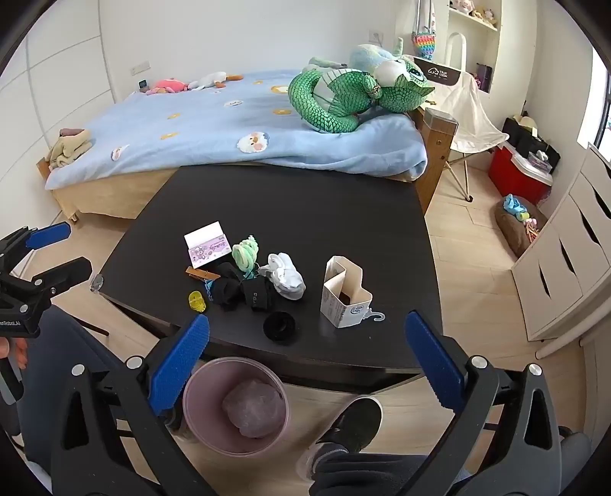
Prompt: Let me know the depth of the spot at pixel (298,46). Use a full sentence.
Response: Along the camera's viewing axis, the spot at pixel (298,46) is 107.8 centimeters out.

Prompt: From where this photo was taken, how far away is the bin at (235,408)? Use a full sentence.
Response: The bin at (235,408) lies at roughly 46.7 centimeters from the camera.

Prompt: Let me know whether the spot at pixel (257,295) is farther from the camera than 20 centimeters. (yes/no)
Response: Yes.

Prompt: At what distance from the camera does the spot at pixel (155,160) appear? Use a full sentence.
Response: Looking through the camera, the spot at pixel (155,160) is about 55.2 centimeters away.

